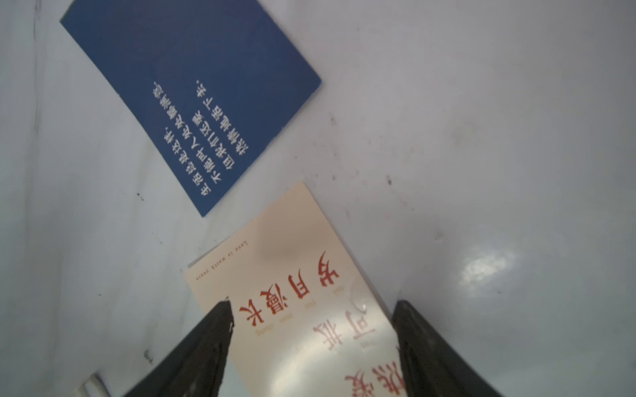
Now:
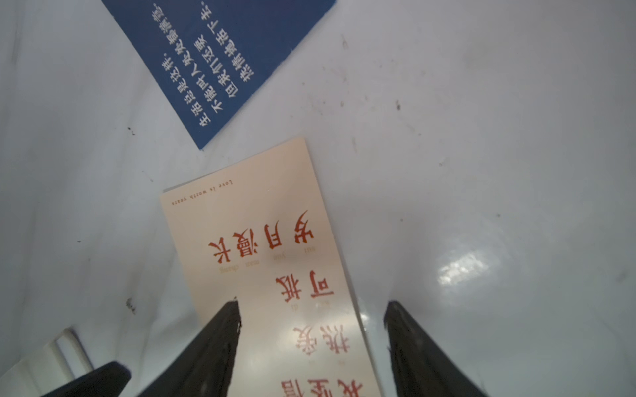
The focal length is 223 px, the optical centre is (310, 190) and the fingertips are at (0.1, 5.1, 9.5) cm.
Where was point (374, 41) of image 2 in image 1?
[362, 119]
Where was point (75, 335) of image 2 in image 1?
[101, 380]
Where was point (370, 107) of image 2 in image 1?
[362, 181]
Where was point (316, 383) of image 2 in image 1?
out of view
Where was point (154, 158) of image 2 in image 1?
[162, 223]
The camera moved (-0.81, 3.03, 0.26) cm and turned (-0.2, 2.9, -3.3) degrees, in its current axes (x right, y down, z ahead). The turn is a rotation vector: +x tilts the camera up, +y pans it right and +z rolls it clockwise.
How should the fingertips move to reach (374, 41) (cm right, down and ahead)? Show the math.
Same point in image 1: (362, 119)
Lens distortion: small
With the camera's turn undone = (362, 119) rotated by (0.2, -2.9, 3.3) degrees = (354, 122)
Parallax in y = 122 - 41 = 81 px
Pixels from centre = 122 - 190 = -68 px
Depth = (focal length * move down - pixels from centre * move ahead) / parallax = (223 * 3.03 - (-68) * 0.26) / 81 = (675.69 - (-17.68)) / 81 = 693.37 / 81 = 8.6 cm
Right of the camera: about 2.5 cm
Down from the camera: about -5.4 cm
Offset = (right, down, depth) - fingertips = (2.5, -5.4, 8.6) - (0.1, 5.1, 9.5) = (2.4, -10.5, -0.9) cm
Between the fingers? no
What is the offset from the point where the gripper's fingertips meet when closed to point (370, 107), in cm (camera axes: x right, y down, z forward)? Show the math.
Same point in image 1: (362, 181)
Lens distortion: small
With the camera's turn undone = (362, 181) rotated by (0.2, -2.9, 3.3) degrees = (351, 183)
Parallax in y = 183 - 107 = 76 px
Pixels from centre = 183 - 190 = -7 px
Depth = (focal length * move down - pixels from centre * move ahead) / parallax = (223 * 3.03 - (-7) * 0.26) / 76 = (675.69 - (-1.82)) / 76 = 677.51 / 76 = 8.9 cm
Right of the camera: about 2.4 cm
Down from the camera: about -3.1 cm
Offset = (right, down, depth) - fingertips = (2.4, -3.1, 8.9) - (0.1, 5.1, 9.5) = (2.3, -8.2, -0.6) cm
Between the fingers? no
